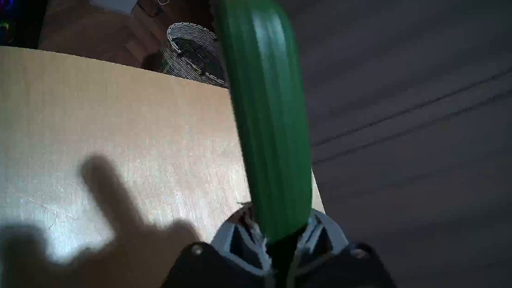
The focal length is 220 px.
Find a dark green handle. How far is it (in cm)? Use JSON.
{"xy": [256, 36], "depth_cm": 6.7}
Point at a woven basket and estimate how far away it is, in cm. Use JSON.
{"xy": [178, 56], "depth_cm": 87.6}
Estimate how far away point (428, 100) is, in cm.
87.6
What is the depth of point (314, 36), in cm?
115.3
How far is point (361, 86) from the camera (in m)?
1.029
